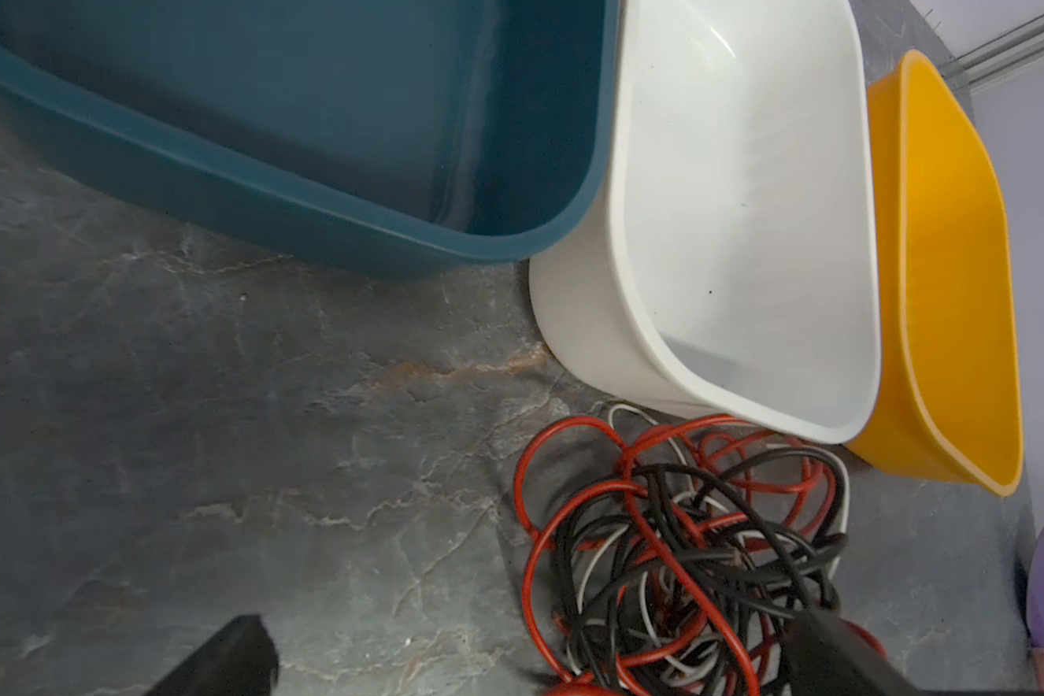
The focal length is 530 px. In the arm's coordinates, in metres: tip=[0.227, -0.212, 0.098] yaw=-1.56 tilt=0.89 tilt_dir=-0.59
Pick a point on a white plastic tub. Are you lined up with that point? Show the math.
White plastic tub: pixel (706, 295)
Going straight down, the gripper lands at: (352, 578)
Error right in the image ≈ 0.173 m
Error up in the image ≈ 0.114 m
Image right, in the arm's axes = (cos(yaw), sin(yaw)) = (cos(-1.56), sin(-1.56)) = (0.011, -1.000)
Image up, in the arm's axes = (-sin(yaw), cos(yaw)) = (1.000, 0.011)
Move = error right × image right + error up × image up = 0.173 × (0.011, -1.000) + 0.114 × (1.000, 0.011) = (0.116, -0.172) m
Goal = tip + move = (0.227, -0.212) + (0.116, -0.172) = (0.343, -0.384) m
Distance to move = √(0.116² + (-0.172)²) = 0.207 m
Lined up (within 0.02 m)? 0.207 ≥ 0.02, so no
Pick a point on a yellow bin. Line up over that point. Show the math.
Yellow bin: pixel (947, 386)
Going straight down, the gripper lands at: (352, 578)
Error right in the image ≈ 0.392 m
Error up in the image ≈ 0.084 m
Image right, in the arm's axes = (cos(yaw), sin(yaw)) = (cos(-1.56), sin(-1.56)) = (0.011, -1.000)
Image up, in the arm's axes = (-sin(yaw), cos(yaw)) = (1.000, 0.011)
Move = error right × image right + error up × image up = 0.392 × (0.011, -1.000) + 0.084 × (1.000, 0.011) = (0.088, -0.391) m
Goal = tip + move = (0.227, -0.212) + (0.088, -0.391) = (0.315, -0.603) m
Distance to move = √(0.088² + (-0.391)²) = 0.401 m
Lined up before the move (within 0.02 m)? 0.401 ≥ 0.02, so no
